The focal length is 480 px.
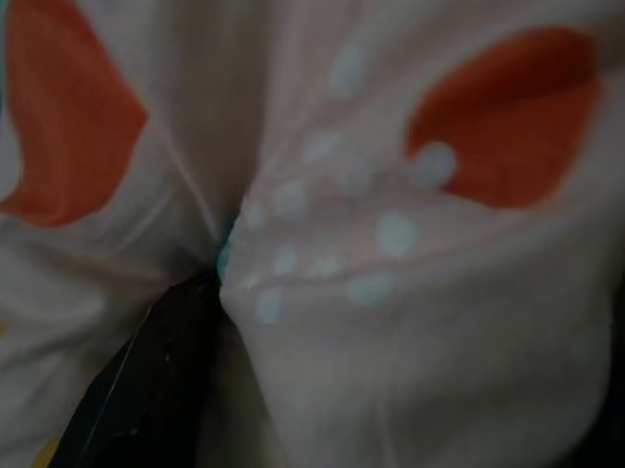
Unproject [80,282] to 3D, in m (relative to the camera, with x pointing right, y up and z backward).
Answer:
(-0.043, -0.009, -0.090)

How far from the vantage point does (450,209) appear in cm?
6.0

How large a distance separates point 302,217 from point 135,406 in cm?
3.6

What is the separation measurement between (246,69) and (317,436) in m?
0.058

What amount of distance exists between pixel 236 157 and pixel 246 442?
0.048 meters

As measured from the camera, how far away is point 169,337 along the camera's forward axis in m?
0.076

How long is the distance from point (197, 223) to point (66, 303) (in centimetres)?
2.9

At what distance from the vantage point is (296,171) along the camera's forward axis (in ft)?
0.232

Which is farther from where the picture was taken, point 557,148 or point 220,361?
point 220,361

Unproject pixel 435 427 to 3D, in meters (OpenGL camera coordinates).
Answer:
(0.015, -0.024, -0.060)

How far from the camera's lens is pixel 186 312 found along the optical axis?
8.1 cm

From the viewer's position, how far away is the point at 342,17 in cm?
6.4

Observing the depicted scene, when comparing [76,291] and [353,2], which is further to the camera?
[76,291]

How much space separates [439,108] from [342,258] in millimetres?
24

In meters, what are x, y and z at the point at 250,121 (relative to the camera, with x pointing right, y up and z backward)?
(-0.011, 0.019, -0.081)

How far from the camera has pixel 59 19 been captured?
8.3cm

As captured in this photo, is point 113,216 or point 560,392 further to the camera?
point 113,216

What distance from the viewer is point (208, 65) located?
79mm

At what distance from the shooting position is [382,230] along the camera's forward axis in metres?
0.063

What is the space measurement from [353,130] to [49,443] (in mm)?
79

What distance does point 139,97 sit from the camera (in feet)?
0.262
